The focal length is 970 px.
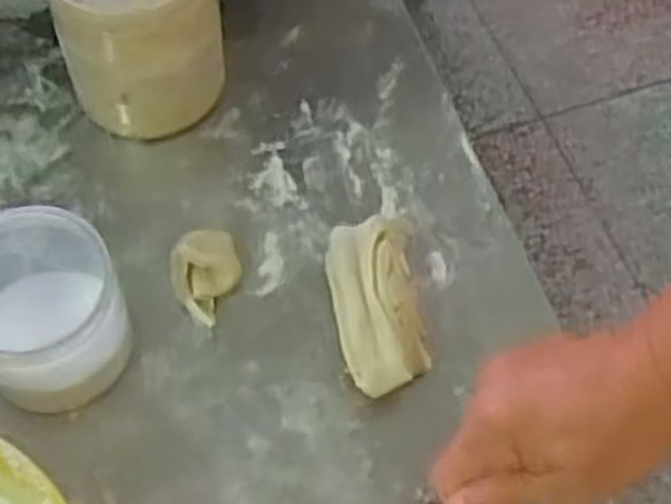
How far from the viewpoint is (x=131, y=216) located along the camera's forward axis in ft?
1.958

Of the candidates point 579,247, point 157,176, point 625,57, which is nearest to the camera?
point 157,176

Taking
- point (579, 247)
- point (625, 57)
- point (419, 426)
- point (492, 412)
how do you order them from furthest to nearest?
point (625, 57)
point (579, 247)
point (419, 426)
point (492, 412)

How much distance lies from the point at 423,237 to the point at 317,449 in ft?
0.479

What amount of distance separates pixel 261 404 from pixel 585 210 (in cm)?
107.4

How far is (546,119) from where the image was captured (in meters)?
1.603

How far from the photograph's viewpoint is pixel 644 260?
57.94 inches

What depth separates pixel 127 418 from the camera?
53.7 cm

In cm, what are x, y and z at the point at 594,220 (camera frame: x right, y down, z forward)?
(39.9, -4.8, 150.4)

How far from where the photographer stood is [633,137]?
1.582 meters

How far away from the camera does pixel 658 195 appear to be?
1.533 meters

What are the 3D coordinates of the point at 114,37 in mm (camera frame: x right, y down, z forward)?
(-122, -119, 530)

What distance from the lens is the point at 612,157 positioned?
1.560 meters

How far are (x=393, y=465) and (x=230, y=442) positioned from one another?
8.9cm

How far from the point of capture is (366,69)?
666mm

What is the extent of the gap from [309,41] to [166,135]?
12.4cm

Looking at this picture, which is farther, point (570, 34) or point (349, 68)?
point (570, 34)

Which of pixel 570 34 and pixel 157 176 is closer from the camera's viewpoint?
pixel 157 176

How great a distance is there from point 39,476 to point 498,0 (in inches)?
56.90

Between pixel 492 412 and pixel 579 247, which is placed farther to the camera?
pixel 579 247

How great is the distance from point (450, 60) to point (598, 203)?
35.4 centimetres

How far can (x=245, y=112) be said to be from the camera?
63.5cm

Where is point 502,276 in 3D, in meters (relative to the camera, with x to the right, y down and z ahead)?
(0.100, 0.014, 0.587)
